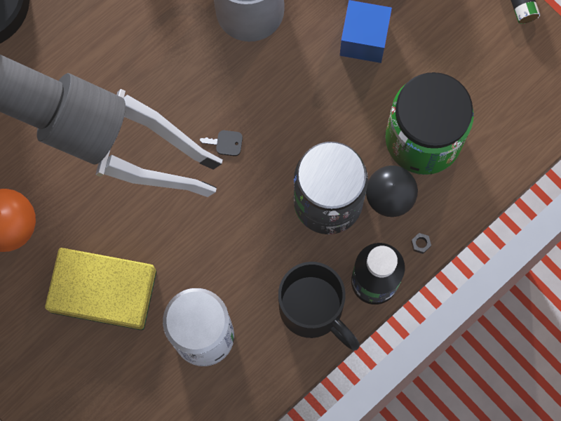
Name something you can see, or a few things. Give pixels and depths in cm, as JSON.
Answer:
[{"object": "mug", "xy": [314, 302], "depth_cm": 133.5}, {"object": "block", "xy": [365, 31], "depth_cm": 136.0}]

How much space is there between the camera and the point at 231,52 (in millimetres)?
1407

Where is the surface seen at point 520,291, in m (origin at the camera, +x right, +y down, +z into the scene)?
(0.448, 0.151, 2.276)

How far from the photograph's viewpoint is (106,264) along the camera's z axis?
132.2 centimetres

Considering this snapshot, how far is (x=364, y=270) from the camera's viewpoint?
1.25 metres

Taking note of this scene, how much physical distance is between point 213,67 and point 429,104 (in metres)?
0.27

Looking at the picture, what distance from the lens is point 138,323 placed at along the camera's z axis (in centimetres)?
130.6

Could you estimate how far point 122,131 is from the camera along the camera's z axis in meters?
1.39

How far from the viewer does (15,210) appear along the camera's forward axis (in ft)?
4.28

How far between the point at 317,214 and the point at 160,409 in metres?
0.27

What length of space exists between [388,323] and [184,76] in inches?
38.85

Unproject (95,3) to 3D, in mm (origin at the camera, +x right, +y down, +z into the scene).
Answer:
(-215, -241, 1423)

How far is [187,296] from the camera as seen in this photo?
121.8 centimetres

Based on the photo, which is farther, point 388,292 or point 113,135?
point 388,292

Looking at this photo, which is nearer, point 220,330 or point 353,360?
point 220,330

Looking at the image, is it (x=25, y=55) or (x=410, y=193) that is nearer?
(x=410, y=193)

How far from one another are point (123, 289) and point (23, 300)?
0.384 ft

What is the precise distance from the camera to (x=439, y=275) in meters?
2.28
